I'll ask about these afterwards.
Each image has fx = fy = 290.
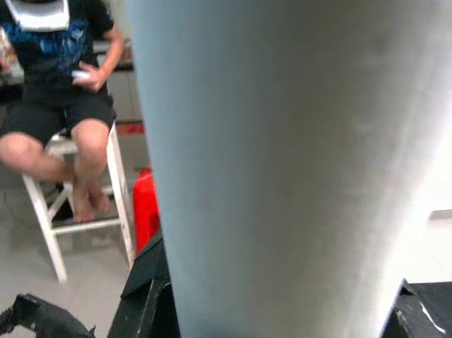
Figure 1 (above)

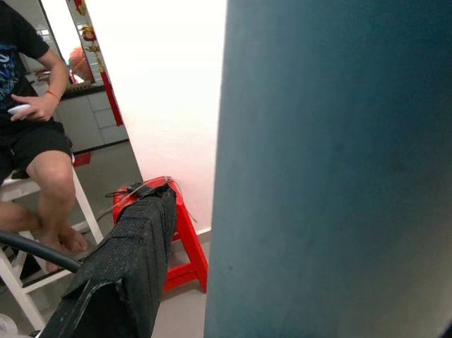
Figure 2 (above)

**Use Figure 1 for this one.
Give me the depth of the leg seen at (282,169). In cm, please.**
4.1

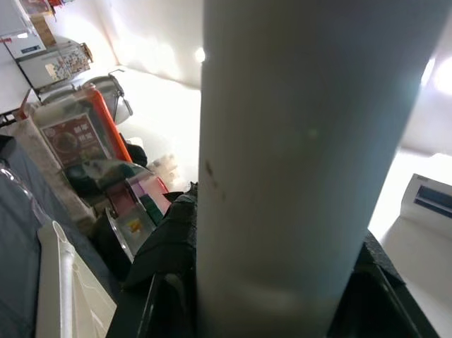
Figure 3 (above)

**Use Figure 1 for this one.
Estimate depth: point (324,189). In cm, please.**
4.3

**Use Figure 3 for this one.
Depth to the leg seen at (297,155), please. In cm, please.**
5.4

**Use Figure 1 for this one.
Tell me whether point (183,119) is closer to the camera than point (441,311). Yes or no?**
yes

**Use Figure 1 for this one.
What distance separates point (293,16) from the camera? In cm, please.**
3.3

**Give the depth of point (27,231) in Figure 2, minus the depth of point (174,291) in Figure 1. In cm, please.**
94.1

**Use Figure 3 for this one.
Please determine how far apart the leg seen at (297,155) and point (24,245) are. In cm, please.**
61.7

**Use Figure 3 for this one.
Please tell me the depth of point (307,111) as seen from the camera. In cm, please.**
5.1

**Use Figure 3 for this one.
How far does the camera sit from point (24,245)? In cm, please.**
51.8

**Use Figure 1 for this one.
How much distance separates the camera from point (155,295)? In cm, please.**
6.3

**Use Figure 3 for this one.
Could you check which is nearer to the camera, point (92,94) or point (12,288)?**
point (12,288)

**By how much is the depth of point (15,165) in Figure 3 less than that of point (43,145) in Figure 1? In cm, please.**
38.7

